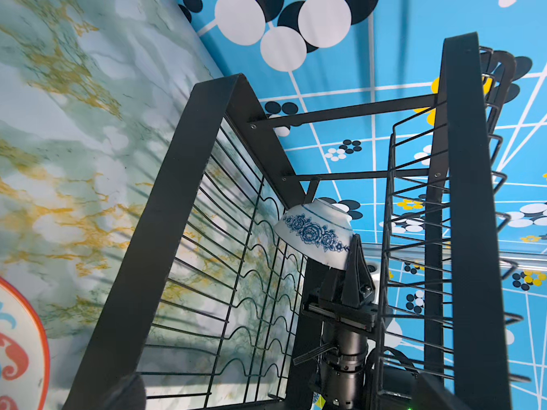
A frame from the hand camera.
Question: width of the blue-and-white floral bowl seen at (313, 228)?
Answer: 8.9 cm

Question: What's the camera's distance to the blue-and-white floral bowl seen at (313, 228)?
Answer: 33.6 cm

